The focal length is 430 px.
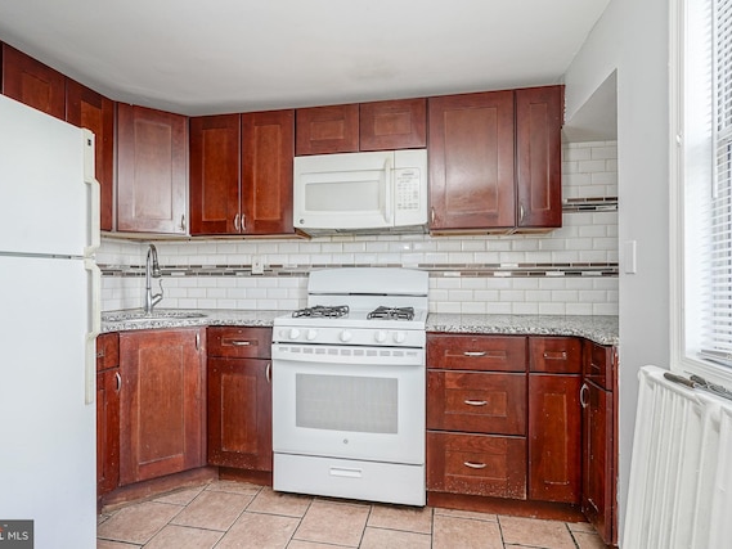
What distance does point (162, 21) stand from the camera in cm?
180

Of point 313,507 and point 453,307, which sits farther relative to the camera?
point 453,307

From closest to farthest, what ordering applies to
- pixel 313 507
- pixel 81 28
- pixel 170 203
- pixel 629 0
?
pixel 629 0 < pixel 81 28 < pixel 313 507 < pixel 170 203

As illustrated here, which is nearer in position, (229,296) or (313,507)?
(313,507)

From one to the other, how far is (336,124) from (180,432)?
1.98 m

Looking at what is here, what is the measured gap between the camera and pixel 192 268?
3.05 metres

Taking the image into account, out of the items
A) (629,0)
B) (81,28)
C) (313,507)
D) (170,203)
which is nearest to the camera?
(629,0)

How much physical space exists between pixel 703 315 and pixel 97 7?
7.81 ft

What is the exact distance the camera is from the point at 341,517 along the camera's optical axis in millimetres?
2097

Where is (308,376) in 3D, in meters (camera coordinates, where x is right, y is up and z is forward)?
(-0.31, -0.54, 2.27)

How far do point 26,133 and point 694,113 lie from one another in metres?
1.95

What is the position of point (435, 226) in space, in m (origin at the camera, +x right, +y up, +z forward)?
(0.40, 0.27, 2.47)

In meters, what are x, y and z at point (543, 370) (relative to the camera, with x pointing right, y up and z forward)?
(0.86, -0.47, 2.09)

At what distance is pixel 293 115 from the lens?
2.61m

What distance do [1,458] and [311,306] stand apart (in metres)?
1.75

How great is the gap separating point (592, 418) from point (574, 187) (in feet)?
4.49

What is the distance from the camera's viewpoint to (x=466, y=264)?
2724mm

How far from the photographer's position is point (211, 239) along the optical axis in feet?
9.85

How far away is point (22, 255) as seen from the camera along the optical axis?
1298 mm

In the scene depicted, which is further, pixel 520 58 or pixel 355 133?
pixel 355 133

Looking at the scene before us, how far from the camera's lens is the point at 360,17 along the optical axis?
1801 mm

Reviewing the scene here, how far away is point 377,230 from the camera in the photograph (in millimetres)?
2694

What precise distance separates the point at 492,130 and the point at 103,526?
283cm
